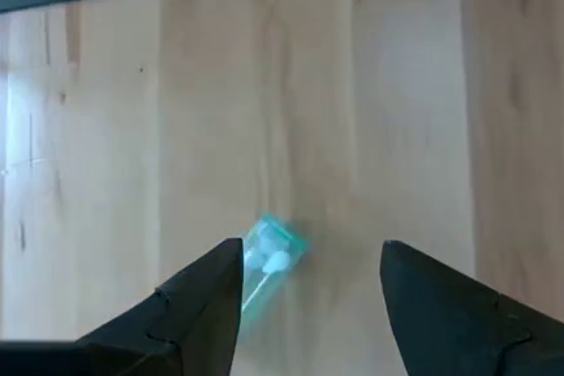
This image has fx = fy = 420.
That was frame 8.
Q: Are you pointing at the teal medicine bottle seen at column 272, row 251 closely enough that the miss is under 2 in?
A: yes
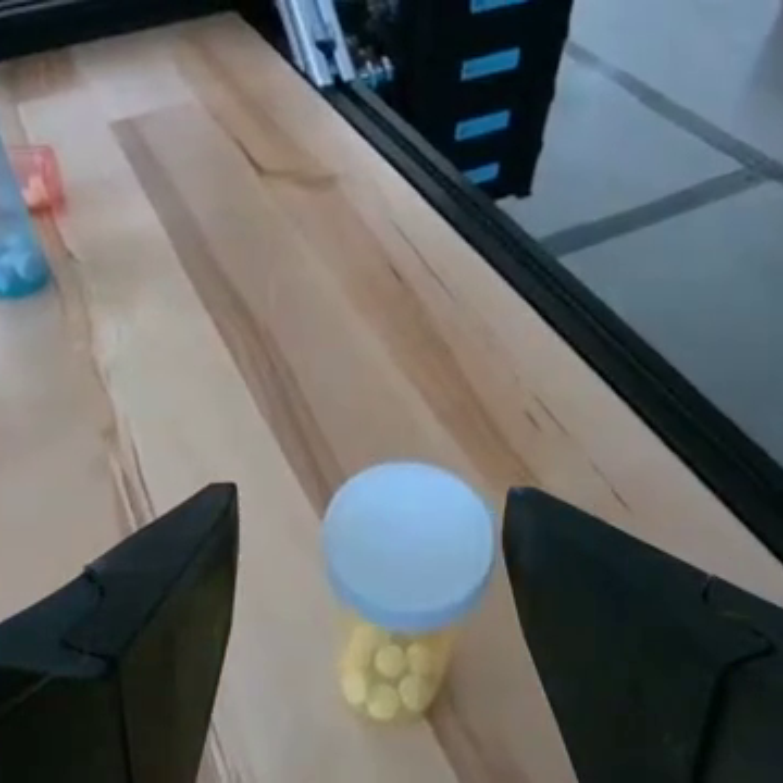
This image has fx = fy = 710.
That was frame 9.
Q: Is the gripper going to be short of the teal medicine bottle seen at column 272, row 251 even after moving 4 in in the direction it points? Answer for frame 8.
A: no
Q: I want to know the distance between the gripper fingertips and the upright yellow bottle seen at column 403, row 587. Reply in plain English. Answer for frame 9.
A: Straight-line range from the fingertips to the upright yellow bottle seen at column 403, row 587: 0.4 in.
